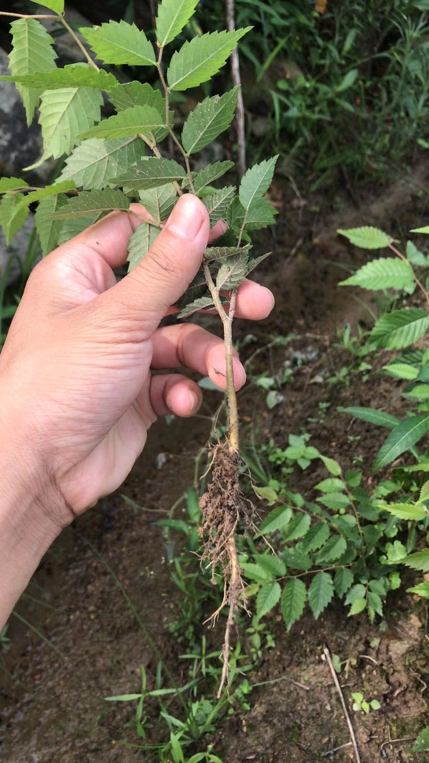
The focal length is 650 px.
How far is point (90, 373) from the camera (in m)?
0.350
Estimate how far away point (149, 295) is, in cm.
32.3
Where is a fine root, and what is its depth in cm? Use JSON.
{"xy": [222, 537], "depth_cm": 33.7}
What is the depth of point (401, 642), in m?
0.400
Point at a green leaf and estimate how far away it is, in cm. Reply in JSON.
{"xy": [30, 57], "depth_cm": 33.1}
